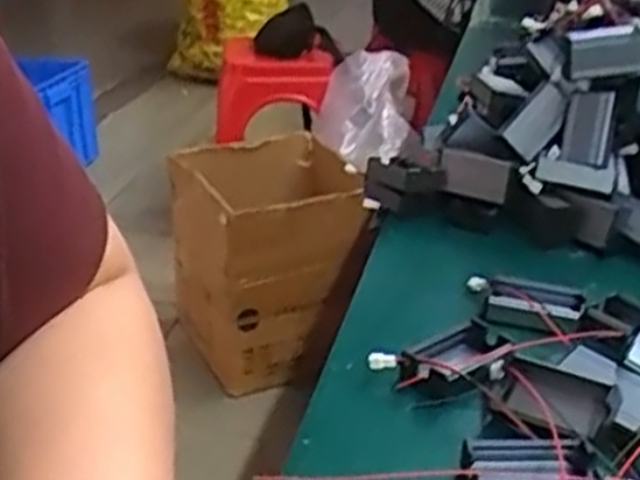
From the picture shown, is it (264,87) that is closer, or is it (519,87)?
(519,87)

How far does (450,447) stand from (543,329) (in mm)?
98

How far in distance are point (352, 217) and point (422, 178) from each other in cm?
90.3

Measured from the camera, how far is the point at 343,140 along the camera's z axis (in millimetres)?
1812

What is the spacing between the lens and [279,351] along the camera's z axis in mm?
1575

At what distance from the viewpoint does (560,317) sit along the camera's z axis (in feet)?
1.588

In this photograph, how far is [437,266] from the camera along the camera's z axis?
1.863ft

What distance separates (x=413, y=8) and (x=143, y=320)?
1.730 metres

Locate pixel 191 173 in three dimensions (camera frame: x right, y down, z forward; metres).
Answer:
(-0.225, -0.117, 1.596)

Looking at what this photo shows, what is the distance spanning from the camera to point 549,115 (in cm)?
62.3

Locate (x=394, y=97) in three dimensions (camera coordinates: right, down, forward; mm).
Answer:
(149, -284, 1817)

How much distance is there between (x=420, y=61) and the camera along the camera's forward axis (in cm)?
194.6

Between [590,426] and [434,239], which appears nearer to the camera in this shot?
[590,426]

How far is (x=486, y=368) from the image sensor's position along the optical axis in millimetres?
443

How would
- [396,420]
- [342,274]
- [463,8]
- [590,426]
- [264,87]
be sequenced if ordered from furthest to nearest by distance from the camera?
[264,87] → [463,8] → [342,274] → [396,420] → [590,426]

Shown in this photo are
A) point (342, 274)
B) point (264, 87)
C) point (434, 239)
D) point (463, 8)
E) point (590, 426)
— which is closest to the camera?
point (590, 426)

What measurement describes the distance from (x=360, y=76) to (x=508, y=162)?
129.7 cm

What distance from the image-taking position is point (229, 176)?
1.570m

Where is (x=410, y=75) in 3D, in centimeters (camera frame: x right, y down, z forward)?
(19.2, -34.9, 193.2)

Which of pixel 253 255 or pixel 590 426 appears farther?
pixel 253 255

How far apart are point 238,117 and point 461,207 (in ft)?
4.754

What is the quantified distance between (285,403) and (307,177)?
42.6cm

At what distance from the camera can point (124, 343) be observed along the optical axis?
32.1 centimetres
